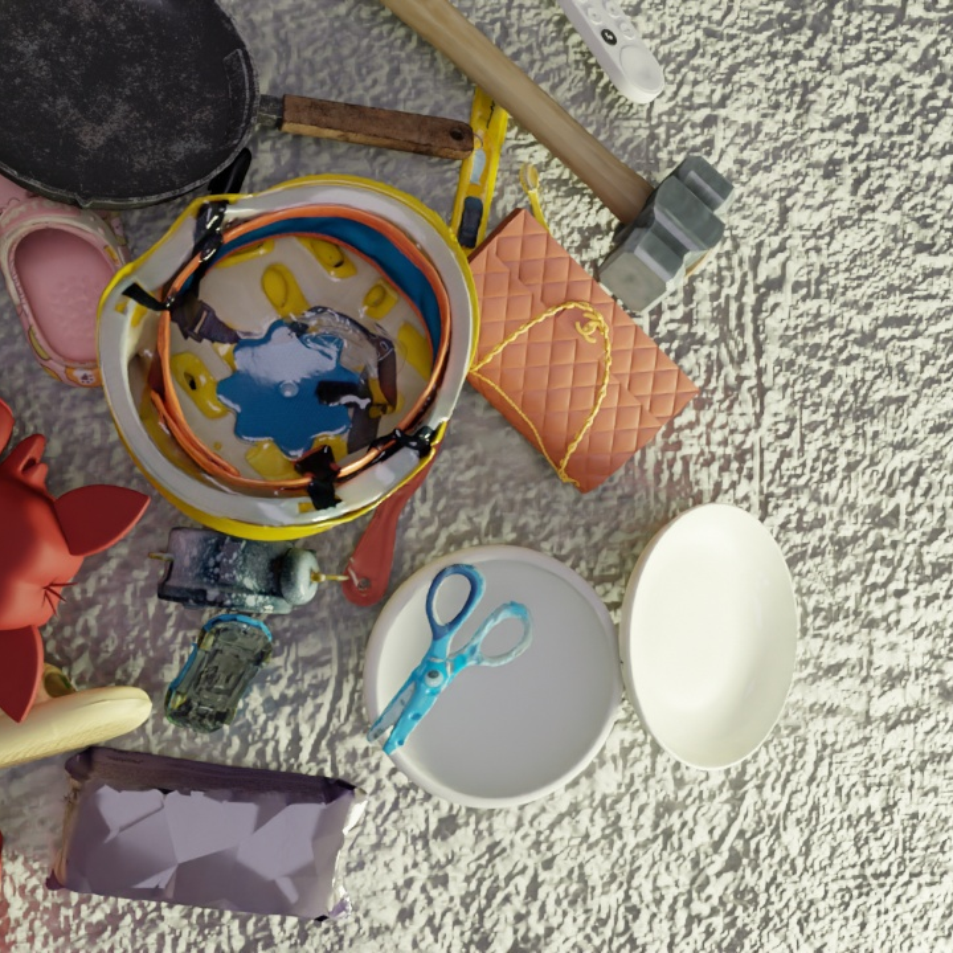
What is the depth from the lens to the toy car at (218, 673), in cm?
80.9
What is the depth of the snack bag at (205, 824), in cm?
81.7
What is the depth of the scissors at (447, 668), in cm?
78.6
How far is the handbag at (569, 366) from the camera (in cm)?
82.2
